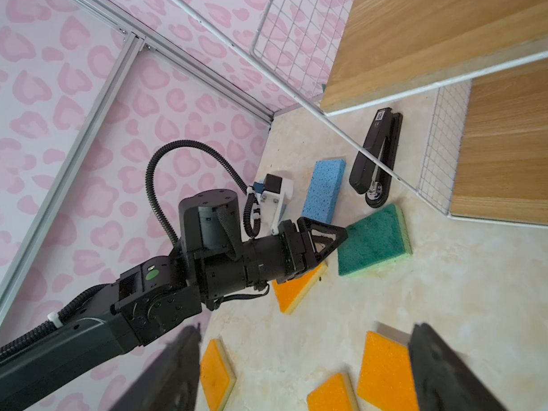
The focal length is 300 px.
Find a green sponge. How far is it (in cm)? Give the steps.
Position in the image: (378, 242)
Edge pixels: (363, 219), (377, 264)
Size in the image = √((377 - 363)² + (264 - 219)²) = 47 px
True size ≈ 6.5 cm
Distance from the camera = focal length · true size / size in the image = 300 · 6.5 / 47 = 41.5 cm
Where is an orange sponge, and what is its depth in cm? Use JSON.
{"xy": [384, 387], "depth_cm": 34.8}
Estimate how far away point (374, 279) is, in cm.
43.6
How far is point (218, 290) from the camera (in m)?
0.37
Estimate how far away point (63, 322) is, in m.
0.32
